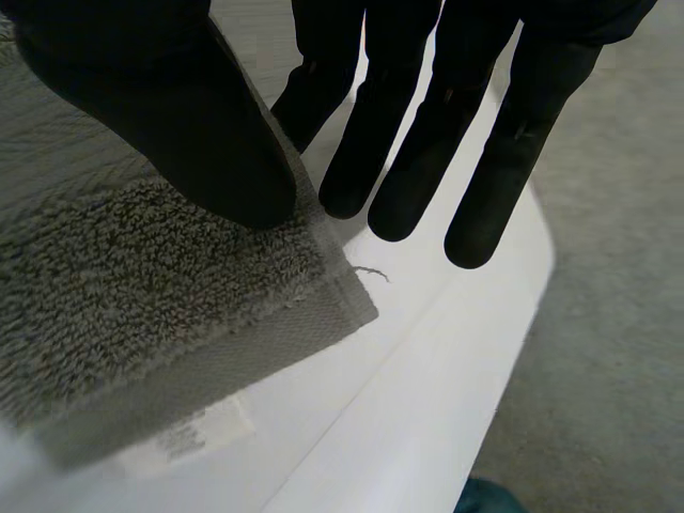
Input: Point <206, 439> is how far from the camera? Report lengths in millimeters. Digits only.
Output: 187
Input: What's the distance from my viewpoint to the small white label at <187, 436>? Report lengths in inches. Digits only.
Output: 7.1
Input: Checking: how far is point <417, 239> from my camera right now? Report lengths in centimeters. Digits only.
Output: 35.1
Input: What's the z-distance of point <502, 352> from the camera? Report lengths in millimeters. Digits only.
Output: 415
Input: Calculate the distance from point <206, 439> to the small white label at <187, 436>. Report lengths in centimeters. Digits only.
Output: 1.0
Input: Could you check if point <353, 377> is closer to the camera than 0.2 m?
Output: no
